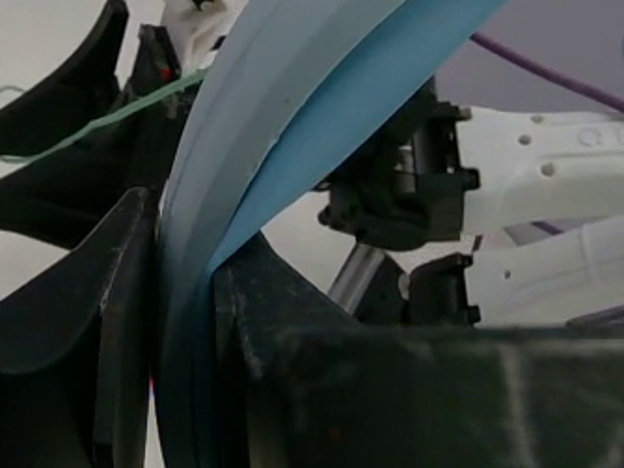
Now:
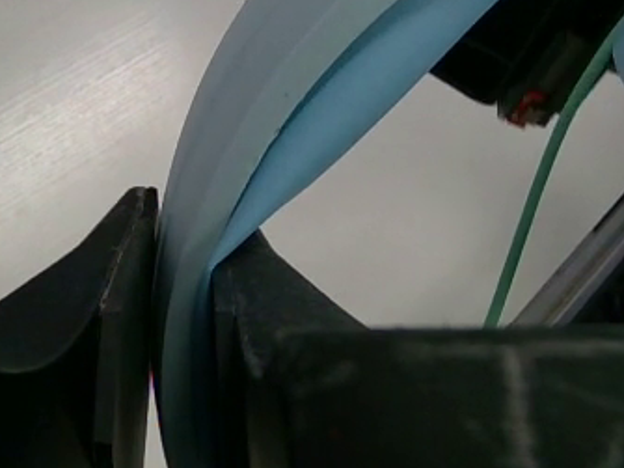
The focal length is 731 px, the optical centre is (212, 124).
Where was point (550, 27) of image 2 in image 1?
hidden
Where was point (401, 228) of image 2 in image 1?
hidden
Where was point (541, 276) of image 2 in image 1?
hidden
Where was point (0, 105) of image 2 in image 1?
out of view
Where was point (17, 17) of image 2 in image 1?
out of view
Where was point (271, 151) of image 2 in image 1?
moved
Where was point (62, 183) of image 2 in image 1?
out of view
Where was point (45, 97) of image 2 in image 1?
out of view
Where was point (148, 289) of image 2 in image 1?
on the gripper
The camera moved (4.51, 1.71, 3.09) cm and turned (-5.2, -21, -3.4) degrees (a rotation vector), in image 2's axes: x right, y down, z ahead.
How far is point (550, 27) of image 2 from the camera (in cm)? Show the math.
Same point in image 1: hidden, so can't triangulate
Estimated depth ~ 27.1 cm
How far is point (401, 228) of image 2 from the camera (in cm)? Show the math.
Same point in image 1: hidden, so can't triangulate
Estimated depth ~ 55.1 cm
